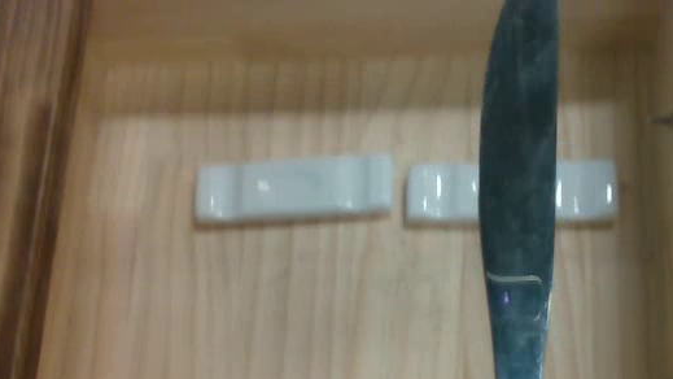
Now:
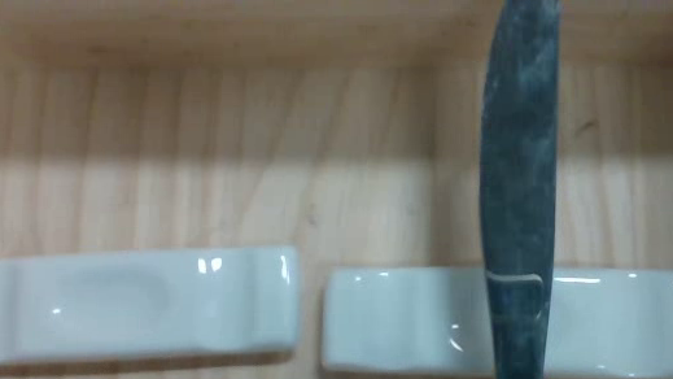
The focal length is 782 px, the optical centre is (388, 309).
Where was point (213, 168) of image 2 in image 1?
[344, 114]
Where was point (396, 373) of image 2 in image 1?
[446, 221]
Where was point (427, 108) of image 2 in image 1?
[466, 77]
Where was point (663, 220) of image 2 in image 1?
[600, 136]
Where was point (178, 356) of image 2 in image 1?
[326, 214]
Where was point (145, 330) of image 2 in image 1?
[309, 200]
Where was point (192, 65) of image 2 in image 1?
[331, 57]
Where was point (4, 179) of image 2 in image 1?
[227, 123]
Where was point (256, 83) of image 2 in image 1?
[367, 66]
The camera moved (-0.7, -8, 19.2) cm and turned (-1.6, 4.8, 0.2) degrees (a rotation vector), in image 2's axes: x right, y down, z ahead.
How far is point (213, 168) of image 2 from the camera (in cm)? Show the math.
Same point in image 1: (344, 114)
Lens distortion: small
With the camera's turn undone = (344, 114) rotated by (1.6, -4.8, -0.2) degrees = (276, 89)
Disparity in y = 89 − 168 = -79 px
Pixels from centre = 89 − 309 = -220 px
Depth = (focal length × move down − pixels from centre × move ahead) ÷ disparity = (782 × (-8) − (-220) × 19.2) ÷ (-79) = (-6256 − (-4224)) ÷ (-79) = -2032 ÷ (-79) = 25.7 cm
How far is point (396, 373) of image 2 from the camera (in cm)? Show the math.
Same point in image 1: (446, 221)
Lens distortion: small
With the camera's turn undone = (446, 221) rotated by (1.6, -4.8, -0.2) degrees = (380, 199)
Disparity in y = 199 − 373 = -174 px
Pixels from centre = 199 − 309 = -110 px
Depth = (focal length × move down − pixels from centre × move ahead) ÷ disparity = (782 × (-8) − (-110) × 19.2) ÷ (-174) = (-6256 − (-2112)) ÷ (-174) = -4144 ÷ (-174) = 23.8 cm
